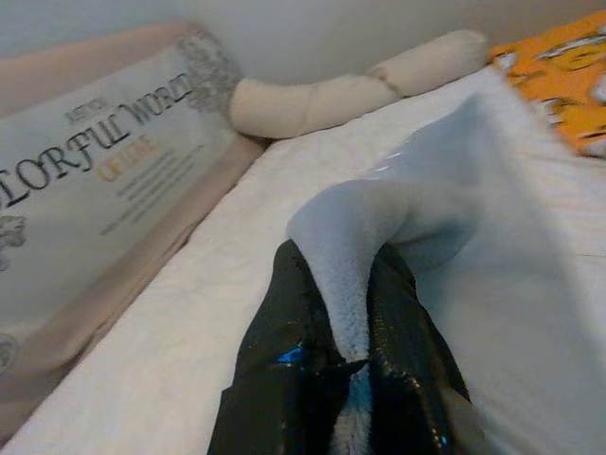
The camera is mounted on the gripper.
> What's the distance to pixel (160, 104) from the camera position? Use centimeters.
Its depth is about 99.0 centimeters.
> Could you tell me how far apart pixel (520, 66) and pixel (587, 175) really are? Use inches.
Roughly 19.6 inches.
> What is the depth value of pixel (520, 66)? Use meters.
The depth is 0.868 meters.
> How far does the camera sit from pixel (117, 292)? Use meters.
Roughly 0.740 meters from the viewpoint.
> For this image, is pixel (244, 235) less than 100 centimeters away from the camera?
Yep.
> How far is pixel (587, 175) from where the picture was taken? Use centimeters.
About 49.0 centimeters from the camera.
